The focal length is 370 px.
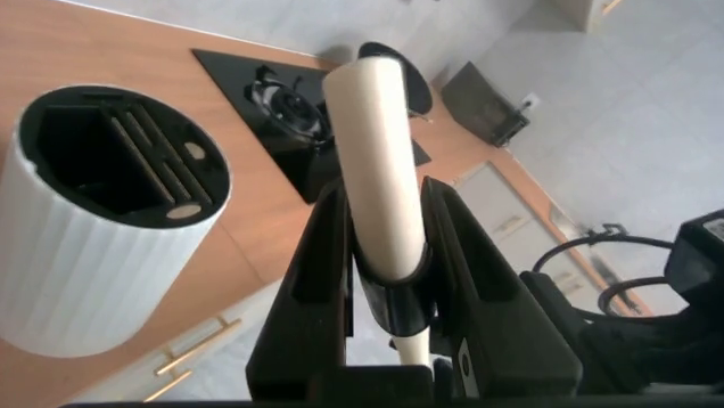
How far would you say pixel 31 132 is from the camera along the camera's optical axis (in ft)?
0.72

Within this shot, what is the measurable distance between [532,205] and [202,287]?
5.421 feet

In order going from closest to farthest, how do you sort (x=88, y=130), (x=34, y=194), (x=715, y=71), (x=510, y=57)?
(x=34, y=194) < (x=88, y=130) < (x=715, y=71) < (x=510, y=57)

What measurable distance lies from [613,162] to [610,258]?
0.48m

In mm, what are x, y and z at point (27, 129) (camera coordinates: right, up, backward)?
(-203, 45, -220)

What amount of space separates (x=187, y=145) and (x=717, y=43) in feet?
6.67

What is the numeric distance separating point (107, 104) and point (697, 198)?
82.78 inches

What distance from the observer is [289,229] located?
624 mm

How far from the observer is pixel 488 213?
73.38 inches

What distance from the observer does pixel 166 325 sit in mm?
397

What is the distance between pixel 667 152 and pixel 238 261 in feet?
6.21

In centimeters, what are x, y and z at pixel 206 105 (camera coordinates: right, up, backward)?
(-28.3, 17.9, -66.9)

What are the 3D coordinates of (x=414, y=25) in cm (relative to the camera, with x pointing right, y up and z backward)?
(19.1, 64.1, -132.6)

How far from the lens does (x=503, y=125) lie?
178.3cm

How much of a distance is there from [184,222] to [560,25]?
199.0 centimetres

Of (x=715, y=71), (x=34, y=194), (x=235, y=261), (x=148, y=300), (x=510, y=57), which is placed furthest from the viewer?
(x=510, y=57)

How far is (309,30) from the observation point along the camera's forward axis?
1039mm

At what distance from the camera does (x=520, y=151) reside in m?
1.91

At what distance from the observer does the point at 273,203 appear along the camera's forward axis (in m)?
0.63

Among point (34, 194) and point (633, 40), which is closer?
point (34, 194)

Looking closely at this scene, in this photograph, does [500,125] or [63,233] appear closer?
[63,233]

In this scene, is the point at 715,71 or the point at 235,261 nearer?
the point at 235,261

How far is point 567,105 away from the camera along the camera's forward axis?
1.76 metres
